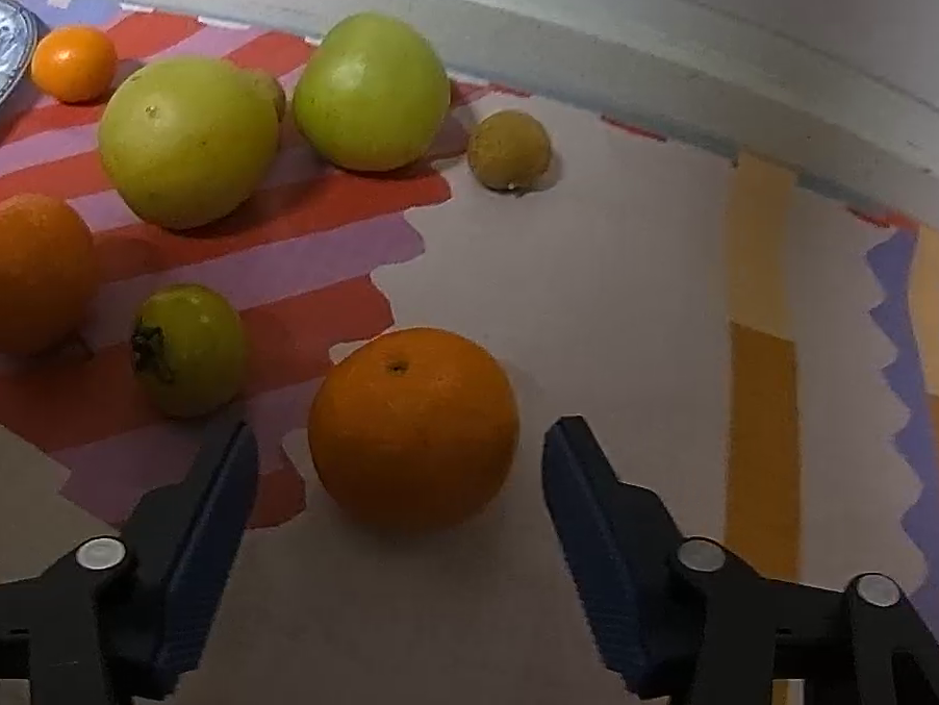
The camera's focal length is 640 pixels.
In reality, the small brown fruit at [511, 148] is 2.8 centimetres wide.
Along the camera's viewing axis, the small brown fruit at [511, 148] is 19.8 centimetres out.
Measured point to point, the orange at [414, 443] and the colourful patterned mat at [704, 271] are 12.8 centimetres apart.
